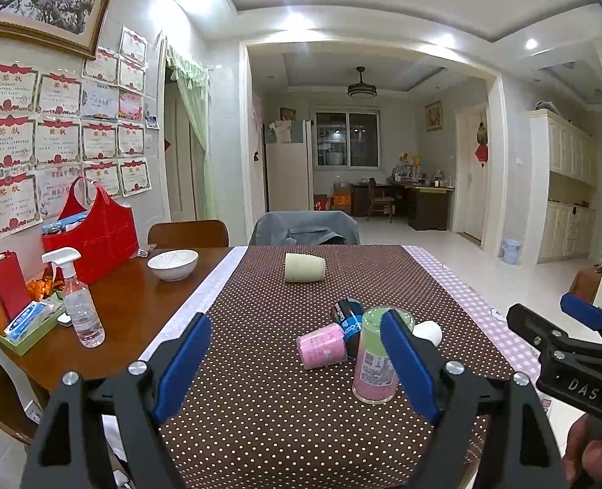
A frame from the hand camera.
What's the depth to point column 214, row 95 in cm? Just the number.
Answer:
220.4
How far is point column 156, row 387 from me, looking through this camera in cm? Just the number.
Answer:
6.2
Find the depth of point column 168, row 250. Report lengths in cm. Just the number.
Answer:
98.7
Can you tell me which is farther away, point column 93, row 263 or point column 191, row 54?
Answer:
point column 191, row 54
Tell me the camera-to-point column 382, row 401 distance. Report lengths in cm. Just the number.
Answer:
30.0
